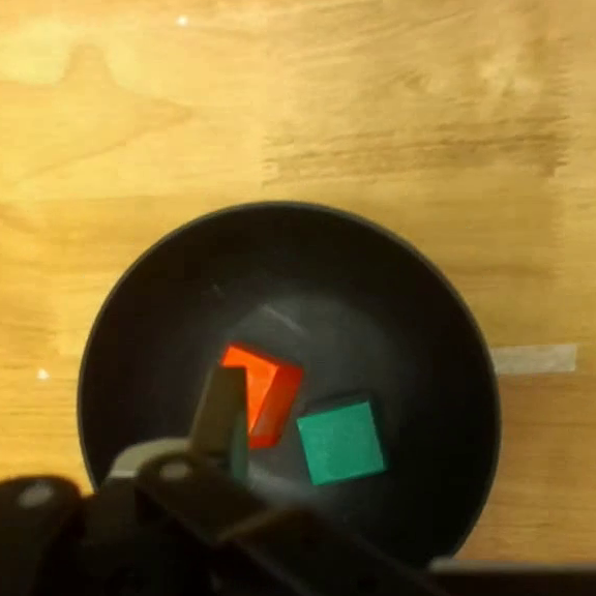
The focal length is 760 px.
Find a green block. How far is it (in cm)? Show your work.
Pixel: (341, 442)
Endpoints: (303, 452), (378, 434)
Apparent span = sqrt((378 - 303)^2 + (452 - 434)^2) = 77 px
Physical span ≈ 3.4 cm
Depth = focal length * physical span / apparent span = 760 * 3.4 / 77 = 33.6 cm
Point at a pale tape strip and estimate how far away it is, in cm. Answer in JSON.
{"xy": [537, 360], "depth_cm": 34.5}
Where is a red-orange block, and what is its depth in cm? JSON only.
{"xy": [281, 403], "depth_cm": 34.9}
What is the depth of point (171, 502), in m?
0.106
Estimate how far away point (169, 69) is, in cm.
35.4
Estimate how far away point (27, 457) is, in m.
0.391
